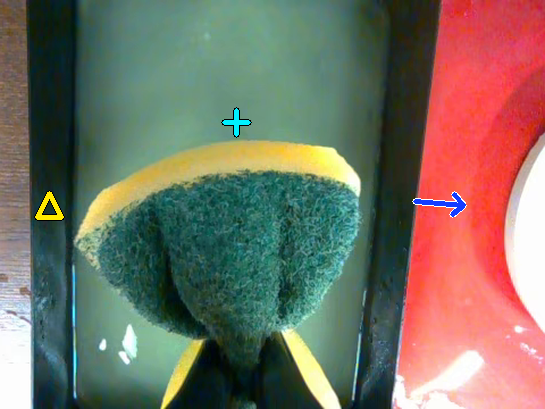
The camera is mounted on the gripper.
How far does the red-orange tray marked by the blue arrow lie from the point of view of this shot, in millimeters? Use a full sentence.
The distance between the lens and the red-orange tray marked by the blue arrow is 235 millimeters.

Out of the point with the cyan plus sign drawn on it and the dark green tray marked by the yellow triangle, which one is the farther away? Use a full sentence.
Given the point with the cyan plus sign drawn on it and the dark green tray marked by the yellow triangle, the farther one from the lens is the point with the cyan plus sign drawn on it.

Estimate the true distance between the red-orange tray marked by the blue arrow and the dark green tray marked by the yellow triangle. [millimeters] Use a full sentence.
A string stretched from the red-orange tray marked by the blue arrow to the dark green tray marked by the yellow triangle would measure 237 millimeters.

